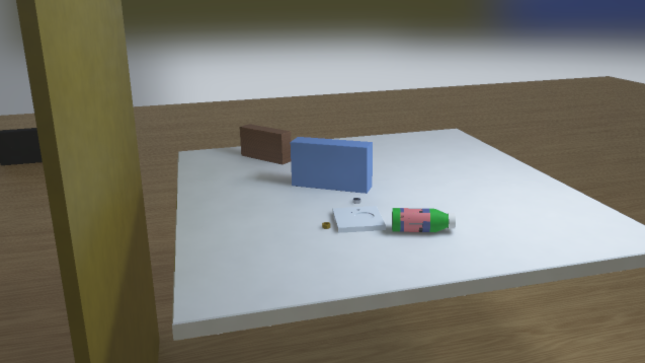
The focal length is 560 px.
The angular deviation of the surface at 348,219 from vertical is 90 deg.
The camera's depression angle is 20 deg.
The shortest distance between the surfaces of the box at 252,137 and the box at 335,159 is 13.0 centimeters.
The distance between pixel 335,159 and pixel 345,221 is 21.8 centimeters.
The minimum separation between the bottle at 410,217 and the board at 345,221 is 1.3 centimeters.
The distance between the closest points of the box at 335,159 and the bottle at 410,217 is 18.5 centimeters.
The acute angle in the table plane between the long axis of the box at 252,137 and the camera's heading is 53 deg.
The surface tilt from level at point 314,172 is 90 deg.
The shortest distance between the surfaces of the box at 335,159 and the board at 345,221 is 10.3 centimeters.
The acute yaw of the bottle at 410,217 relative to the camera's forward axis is 84 deg.
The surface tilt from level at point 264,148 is 90 deg.
